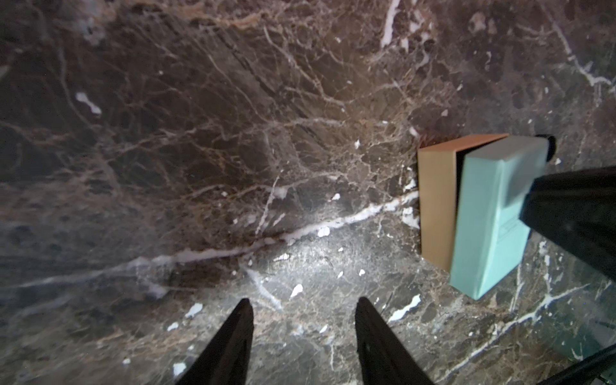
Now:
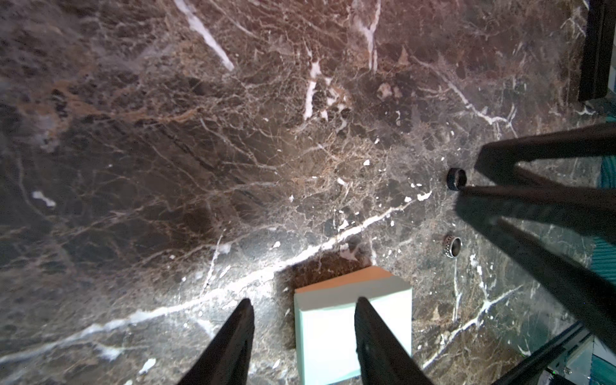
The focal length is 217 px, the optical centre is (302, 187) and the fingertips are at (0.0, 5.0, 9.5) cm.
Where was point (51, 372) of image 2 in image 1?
[98, 301]
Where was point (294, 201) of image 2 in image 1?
[360, 148]
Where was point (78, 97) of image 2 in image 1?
out of view
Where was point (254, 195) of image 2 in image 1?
[317, 134]
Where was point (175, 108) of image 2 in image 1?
[237, 10]
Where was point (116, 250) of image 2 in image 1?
[165, 177]
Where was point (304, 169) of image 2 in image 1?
[375, 111]
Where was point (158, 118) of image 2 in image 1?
[216, 19]
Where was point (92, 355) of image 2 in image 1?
[139, 291]
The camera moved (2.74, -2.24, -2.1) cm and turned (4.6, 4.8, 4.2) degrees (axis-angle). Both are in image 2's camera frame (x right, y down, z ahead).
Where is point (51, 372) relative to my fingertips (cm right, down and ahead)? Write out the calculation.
Match in image 1: (98, 301)
Lens distortion: small, but non-square pixels can throw off triangulation
Depth by eye: about 10.3 cm
Right of the camera: about -12.0 cm
Down from the camera: about 8.3 cm
From the fingertips = (right, down, depth) - fingertips = (-12.0, 8.3, 10.3) - (0.0, 5.0, 9.5) = (-12.0, 3.3, 0.8) cm
If I closed now, would that point be between the fingertips? no
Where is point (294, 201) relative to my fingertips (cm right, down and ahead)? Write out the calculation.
Match in image 1: (360, 148)
Lens distortion: small
Without the rotation = (360, 148) rotated by (-4.6, -4.8, -4.2) degrees = (338, 163)
Disparity in x = 338 - 294 = 44 px
Pixels from centre = 338 - 302 = 36 px
Depth = (focal length * move right - pixels from centre * move ahead) / disparity = (217 * 2.74 - 36 * (-2.1)) / 44 = (594.58 - (-75.6)) / 44 = 670.18 / 44 = 15.2 cm
Right of the camera = (x - centre x) * depth / focal length = (294 - 302) * 15.2 / 217 = -0.6 cm
Down from the camera = (y - centre y) * depth / focal length = (201 - 187) * 15.2 / 217 = 1.0 cm
From the fingertips = (right, down, depth) - fingertips = (-0.6, 1.0, 15.2) - (0.0, 5.0, 9.5) = (-0.6, -4.0, 5.7) cm
If I closed now, would that point be between the fingertips? no
